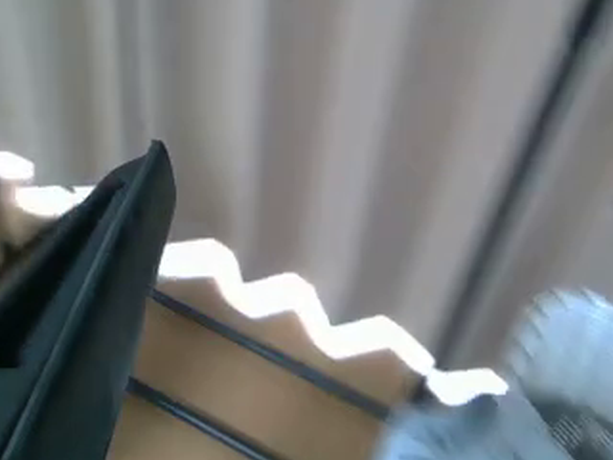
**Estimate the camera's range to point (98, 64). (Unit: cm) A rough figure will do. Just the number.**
94

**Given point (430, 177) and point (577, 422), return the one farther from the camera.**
point (430, 177)

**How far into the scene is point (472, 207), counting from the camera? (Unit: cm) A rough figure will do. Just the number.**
85

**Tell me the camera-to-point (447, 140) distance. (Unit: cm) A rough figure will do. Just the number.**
82

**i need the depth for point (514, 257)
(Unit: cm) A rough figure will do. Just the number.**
85

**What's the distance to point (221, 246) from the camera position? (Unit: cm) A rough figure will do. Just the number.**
115

